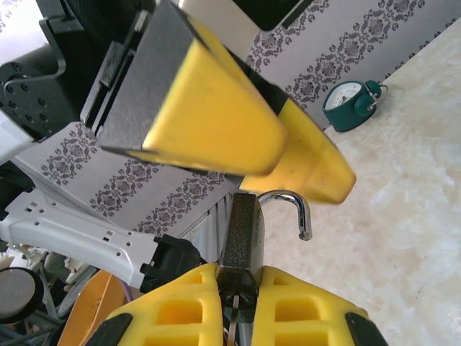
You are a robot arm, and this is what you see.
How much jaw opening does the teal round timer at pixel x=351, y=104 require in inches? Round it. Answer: 4 inches
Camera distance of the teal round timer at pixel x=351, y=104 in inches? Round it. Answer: 19 inches
